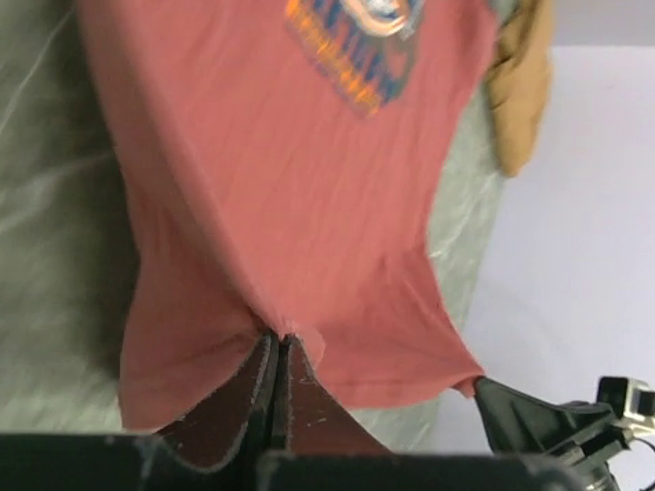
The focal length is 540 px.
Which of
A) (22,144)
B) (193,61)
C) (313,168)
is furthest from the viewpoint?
(313,168)

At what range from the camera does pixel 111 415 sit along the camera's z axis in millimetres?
280

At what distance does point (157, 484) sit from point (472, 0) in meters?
0.578

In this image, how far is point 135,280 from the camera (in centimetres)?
27.7

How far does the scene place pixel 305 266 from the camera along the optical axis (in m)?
0.389

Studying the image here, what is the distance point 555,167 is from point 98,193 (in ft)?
2.474

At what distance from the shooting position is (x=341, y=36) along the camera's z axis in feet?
1.245

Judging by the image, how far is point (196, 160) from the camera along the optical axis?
28.4 cm

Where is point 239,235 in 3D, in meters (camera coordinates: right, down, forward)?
(-0.053, -0.006, 0.324)

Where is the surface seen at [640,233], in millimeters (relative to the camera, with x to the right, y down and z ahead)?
(438, -16, 773)

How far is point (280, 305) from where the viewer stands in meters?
0.373

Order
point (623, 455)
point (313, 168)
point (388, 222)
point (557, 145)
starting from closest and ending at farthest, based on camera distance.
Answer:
1. point (313, 168)
2. point (388, 222)
3. point (623, 455)
4. point (557, 145)

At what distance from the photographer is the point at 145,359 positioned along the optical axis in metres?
0.245

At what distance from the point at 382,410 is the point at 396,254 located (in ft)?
0.735

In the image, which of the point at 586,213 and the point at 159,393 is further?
the point at 586,213

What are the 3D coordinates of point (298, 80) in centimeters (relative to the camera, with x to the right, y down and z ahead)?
(-1.9, -10.4, 35.0)

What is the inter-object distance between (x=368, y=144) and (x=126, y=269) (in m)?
0.236

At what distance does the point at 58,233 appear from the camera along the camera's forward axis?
23.5cm

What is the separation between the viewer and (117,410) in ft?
0.930

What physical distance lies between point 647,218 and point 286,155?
63.5cm

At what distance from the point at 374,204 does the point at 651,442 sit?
55.4cm

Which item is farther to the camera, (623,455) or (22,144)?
(623,455)

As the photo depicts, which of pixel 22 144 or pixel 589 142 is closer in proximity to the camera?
pixel 22 144
